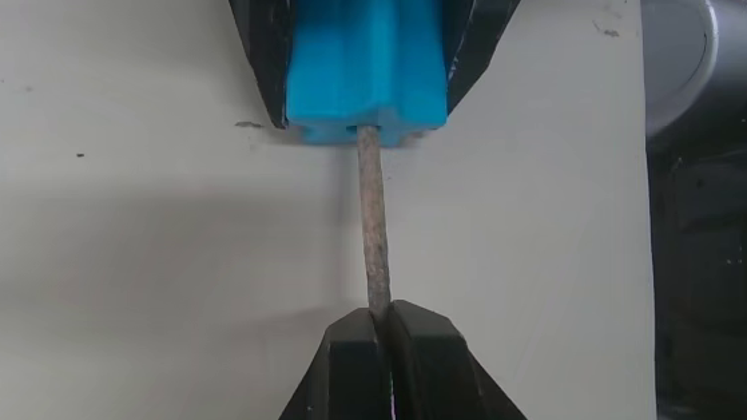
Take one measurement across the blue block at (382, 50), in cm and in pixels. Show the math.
True size ≈ 2.7 cm
Edges: (293, 50), (442, 50)
Size in the image = 442 - 293 = 149 px
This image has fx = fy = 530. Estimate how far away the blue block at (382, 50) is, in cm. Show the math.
Depth = focal length * true size / size in the image = 530 * 2.7 / 149 = 9.6 cm
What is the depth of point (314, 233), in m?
0.113
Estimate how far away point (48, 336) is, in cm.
10.2
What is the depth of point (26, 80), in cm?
10.4
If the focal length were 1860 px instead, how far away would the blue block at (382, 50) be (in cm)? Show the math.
Depth = focal length * true size / size in the image = 1860 * 2.7 / 149 = 33.7 cm
